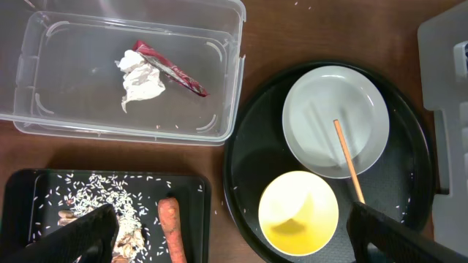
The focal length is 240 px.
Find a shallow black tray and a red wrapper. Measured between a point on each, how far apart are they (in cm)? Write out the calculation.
Shallow black tray: at (31, 183), depth: about 33.8 cm
Red wrapper: at (155, 58), depth: about 35.1 cm
Gap in the image plane: about 25.2 cm
Depth gap = 35.1 - 33.8 = 1.3 cm
Total distance = sqrt(gap in the image plane^2 + depth gap^2) = sqrt(25.2^2 + 1.3^2) = 25.2 cm
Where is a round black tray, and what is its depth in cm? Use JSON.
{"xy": [398, 181], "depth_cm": 41.3}
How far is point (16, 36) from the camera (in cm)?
34.4
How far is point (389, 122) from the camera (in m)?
0.422
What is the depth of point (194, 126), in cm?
38.0
